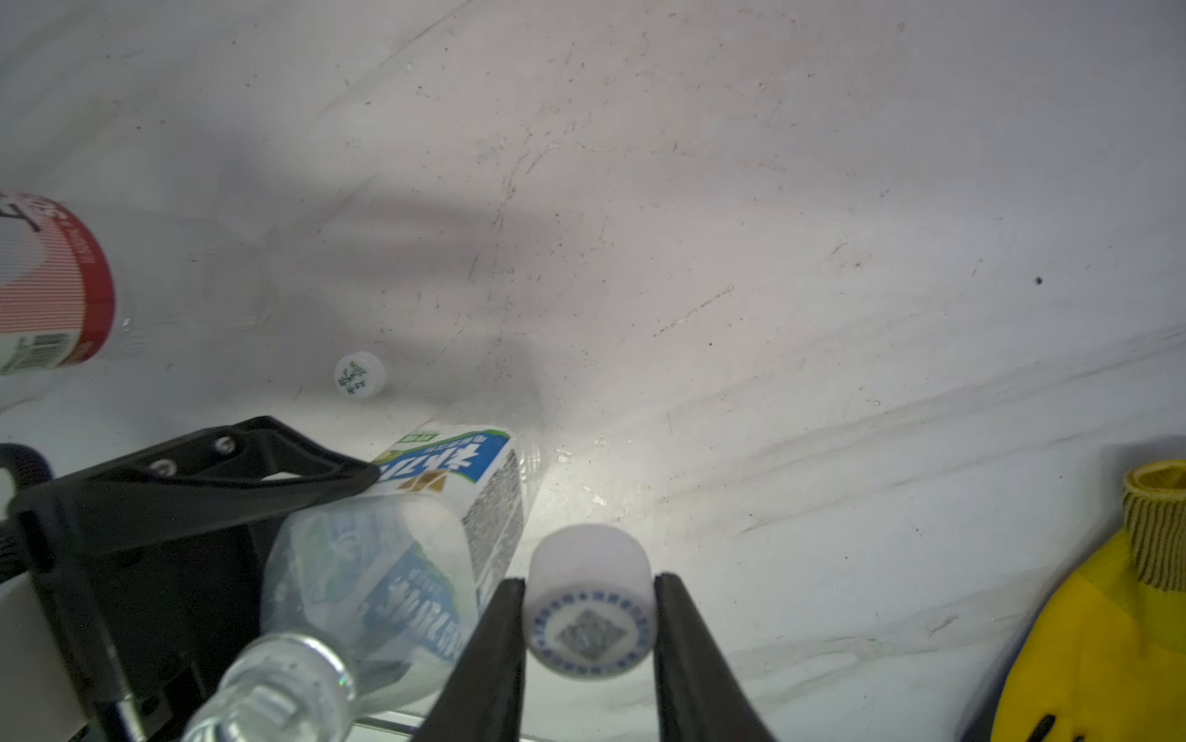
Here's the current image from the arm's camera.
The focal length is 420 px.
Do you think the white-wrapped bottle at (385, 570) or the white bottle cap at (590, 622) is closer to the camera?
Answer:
The white bottle cap.
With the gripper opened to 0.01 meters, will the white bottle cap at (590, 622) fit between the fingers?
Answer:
No.
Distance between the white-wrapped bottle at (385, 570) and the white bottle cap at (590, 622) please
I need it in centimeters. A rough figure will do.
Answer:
7 centimeters.
